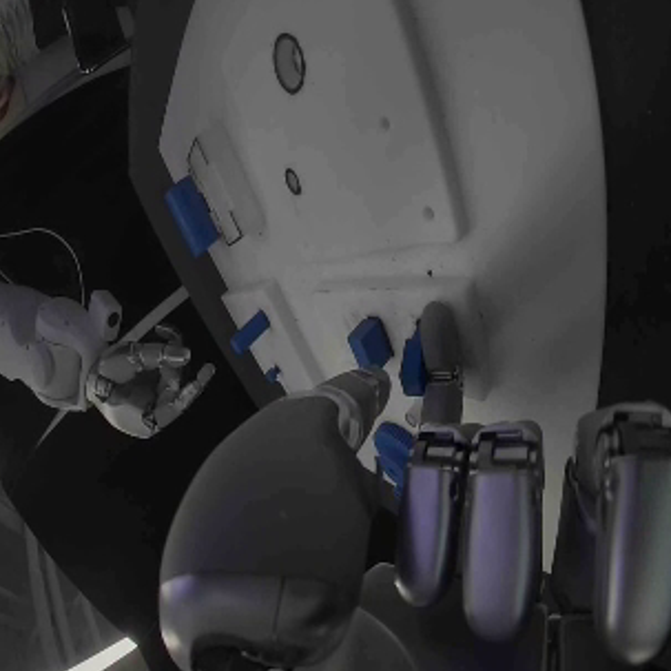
Prompt: Let me know the depth of the task board near 408,109. (in cm) Answer in JSON.
Response: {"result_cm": 9.0}

Prompt: Hey, which is nearer the camera, pixel 288,207 or pixel 508,408? Answer in JSON.
Response: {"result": "pixel 508,408"}

Prompt: Pixel 346,355 or the blue pegs near 377,342: which one is farther away from the camera? Answer in JSON.
Response: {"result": "pixel 346,355"}

Prompt: closest to cam between pixel 583,382 and pixel 393,455? Answer in JSON.
Response: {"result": "pixel 583,382"}

Prompt: How far is pixel 311,218 from me, looking through this camera (cm)? Answer in JSON.
Response: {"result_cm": 16.3}

Prompt: What is the distance between the camera and pixel 357,246 (cm)? Answer in JSON.
Response: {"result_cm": 14.7}

Prompt: For the log: distance between the blue pegs near 377,342 and pixel 393,455 (cm)? Answer in JSON.
Response: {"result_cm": 10.3}

